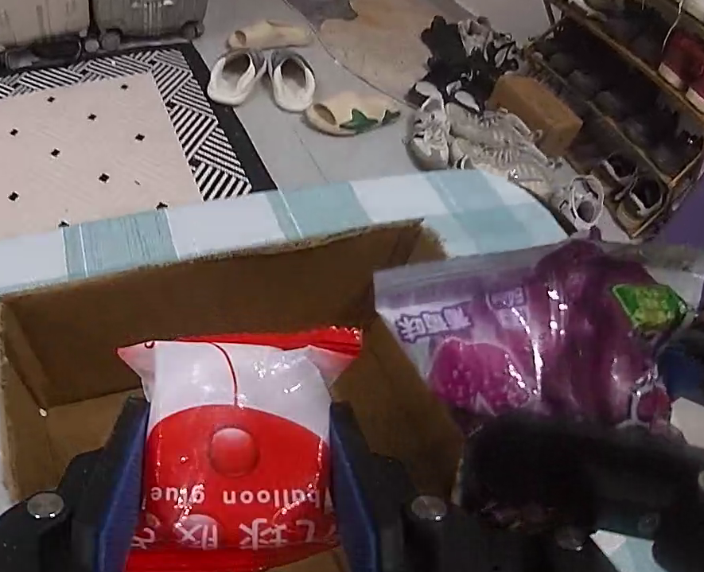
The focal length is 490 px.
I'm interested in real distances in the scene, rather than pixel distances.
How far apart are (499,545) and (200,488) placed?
0.06 metres

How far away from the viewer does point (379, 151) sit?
1417 mm

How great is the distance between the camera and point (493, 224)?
1.602 feet

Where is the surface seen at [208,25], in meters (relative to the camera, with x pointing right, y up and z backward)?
(-0.520, 1.036, -1.682)

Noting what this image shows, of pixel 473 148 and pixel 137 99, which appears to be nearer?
pixel 137 99

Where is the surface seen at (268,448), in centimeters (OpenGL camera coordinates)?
(-1.6, -3.4, -9.6)

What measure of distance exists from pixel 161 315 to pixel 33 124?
128.6 centimetres

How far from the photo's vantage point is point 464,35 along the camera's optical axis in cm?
189.8

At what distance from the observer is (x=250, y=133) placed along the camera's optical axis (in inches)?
51.72

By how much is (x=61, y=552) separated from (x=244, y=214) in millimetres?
360

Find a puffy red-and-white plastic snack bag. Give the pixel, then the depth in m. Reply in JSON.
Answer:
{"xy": [235, 423], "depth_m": 0.097}

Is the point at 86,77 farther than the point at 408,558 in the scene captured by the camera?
Yes

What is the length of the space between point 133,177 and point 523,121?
4.124ft

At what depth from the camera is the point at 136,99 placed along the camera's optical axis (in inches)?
50.60

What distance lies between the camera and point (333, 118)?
1411 mm

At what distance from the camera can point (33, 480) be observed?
161 millimetres

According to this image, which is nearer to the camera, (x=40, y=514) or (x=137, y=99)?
(x=40, y=514)

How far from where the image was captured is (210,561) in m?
0.09
